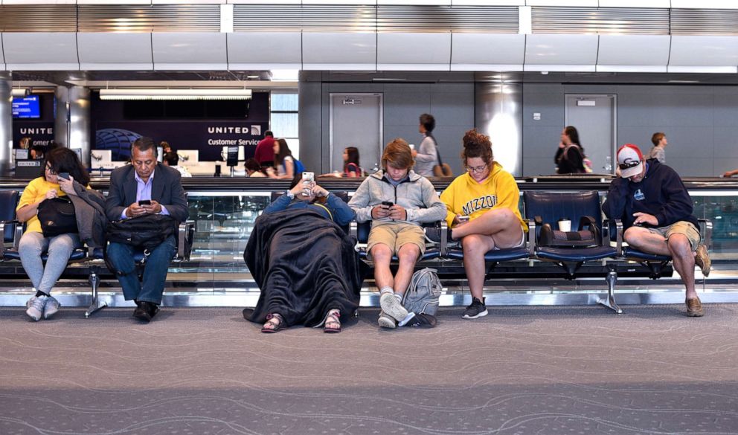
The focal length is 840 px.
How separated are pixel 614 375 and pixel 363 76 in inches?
378

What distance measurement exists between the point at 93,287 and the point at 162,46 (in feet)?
21.1

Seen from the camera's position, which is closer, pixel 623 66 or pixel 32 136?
pixel 623 66

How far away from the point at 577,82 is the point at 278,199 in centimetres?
910

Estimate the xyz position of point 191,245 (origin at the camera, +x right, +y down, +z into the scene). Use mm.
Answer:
(-1261, 201, 5953)

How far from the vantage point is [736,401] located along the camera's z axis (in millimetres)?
3303

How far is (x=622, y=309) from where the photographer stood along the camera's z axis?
5.93 meters

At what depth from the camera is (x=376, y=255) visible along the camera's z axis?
5387 millimetres

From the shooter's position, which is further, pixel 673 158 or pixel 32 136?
pixel 32 136

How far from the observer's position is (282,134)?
1689cm

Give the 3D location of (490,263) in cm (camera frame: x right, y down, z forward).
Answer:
(84, 32, 577)

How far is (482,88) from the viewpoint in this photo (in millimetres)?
13195

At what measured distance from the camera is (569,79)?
1310 centimetres

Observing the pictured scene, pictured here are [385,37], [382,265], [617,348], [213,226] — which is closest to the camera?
[617,348]

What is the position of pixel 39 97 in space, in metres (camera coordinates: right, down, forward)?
(-6.74, -2.45, 17.16)

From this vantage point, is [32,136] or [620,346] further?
[32,136]

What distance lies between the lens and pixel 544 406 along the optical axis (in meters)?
3.21

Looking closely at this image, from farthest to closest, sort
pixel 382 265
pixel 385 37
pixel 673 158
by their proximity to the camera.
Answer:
1. pixel 673 158
2. pixel 385 37
3. pixel 382 265

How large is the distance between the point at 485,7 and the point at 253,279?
6.57 metres

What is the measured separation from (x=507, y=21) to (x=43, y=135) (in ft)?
34.1

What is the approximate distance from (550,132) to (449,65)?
8.26 ft

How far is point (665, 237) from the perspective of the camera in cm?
583

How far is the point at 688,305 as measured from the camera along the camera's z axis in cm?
562
